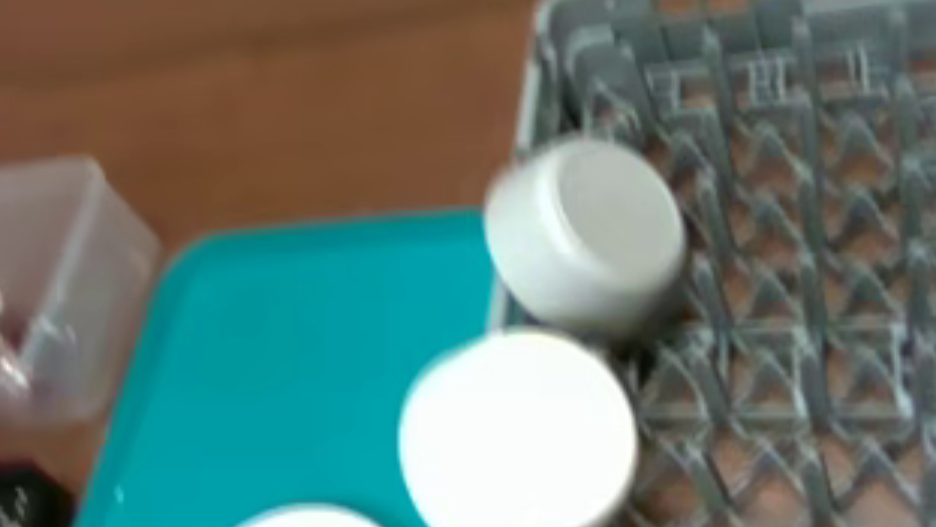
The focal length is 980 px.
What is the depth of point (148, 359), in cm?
73.5
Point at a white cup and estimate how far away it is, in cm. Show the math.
Position in the image: (582, 206)
Endpoints: (539, 152), (638, 327)
Size in pixels = √((638 - 539)² + (327 - 152)²) = 201 px
Real size ≈ 11.1 cm
Depth = focal length × real size / size in pixels = 980 × 11.1 / 201 = 54.1 cm
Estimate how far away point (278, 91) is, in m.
0.868
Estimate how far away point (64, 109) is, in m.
0.974
